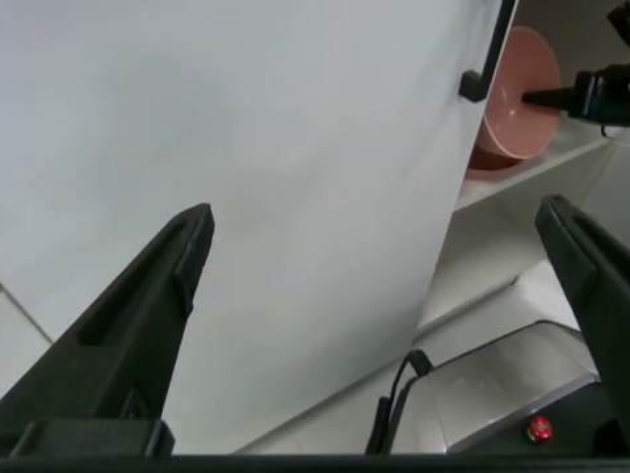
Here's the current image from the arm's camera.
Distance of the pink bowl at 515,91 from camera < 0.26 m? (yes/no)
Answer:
no
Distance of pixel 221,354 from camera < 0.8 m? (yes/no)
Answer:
yes
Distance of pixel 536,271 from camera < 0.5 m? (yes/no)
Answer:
no
